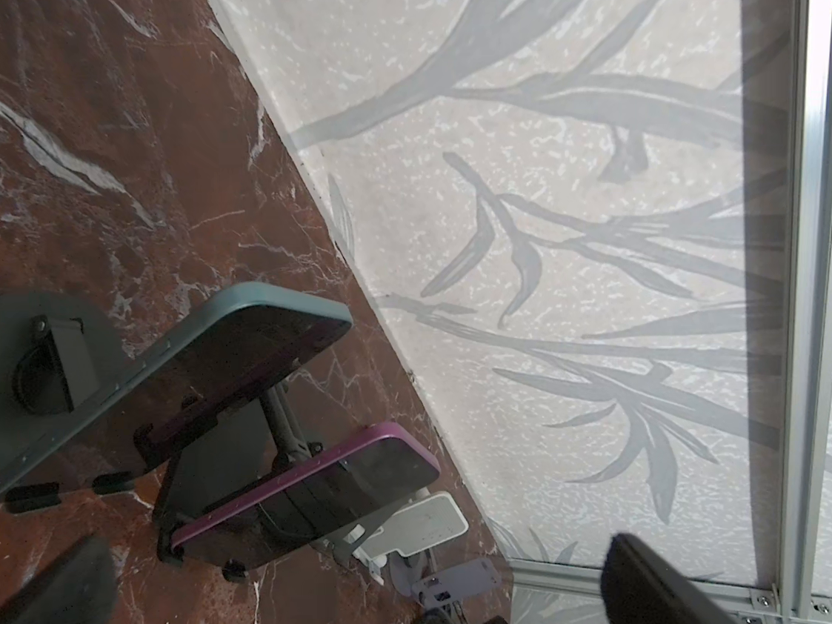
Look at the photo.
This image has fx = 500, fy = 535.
[request] Which border of the image, left or right, is farther from the round-based stand located at (7, 390)?
[reply] right
[request] To centre the round-based stand located at (7, 390), which direction would be counterproductive to pan, left or right?
[reply] right
